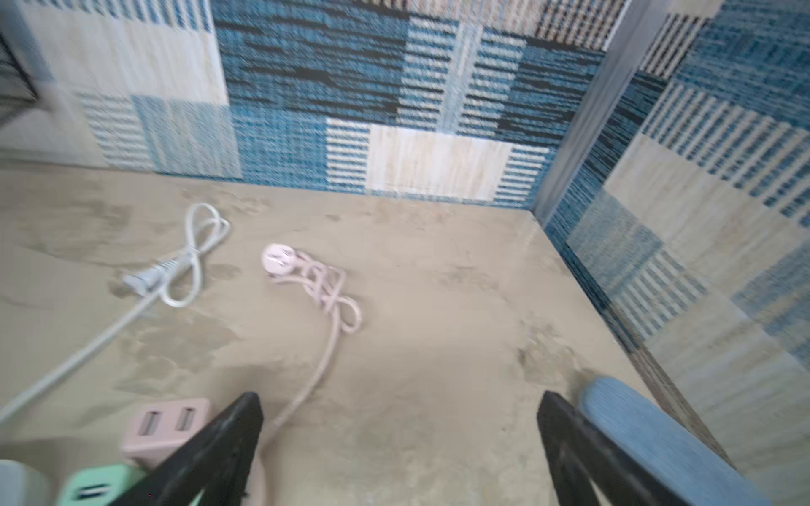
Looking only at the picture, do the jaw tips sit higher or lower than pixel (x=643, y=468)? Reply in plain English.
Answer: In the picture, the jaw tips appear higher than pixel (x=643, y=468).
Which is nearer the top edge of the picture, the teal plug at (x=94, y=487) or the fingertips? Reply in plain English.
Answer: The fingertips are closer to the top edge than the teal plug at (x=94, y=487).
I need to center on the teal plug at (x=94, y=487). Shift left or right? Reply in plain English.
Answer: To bring the tool in line with the teal plug at (x=94, y=487), nudge it left.
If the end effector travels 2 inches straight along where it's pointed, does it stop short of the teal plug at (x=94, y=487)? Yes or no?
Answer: no
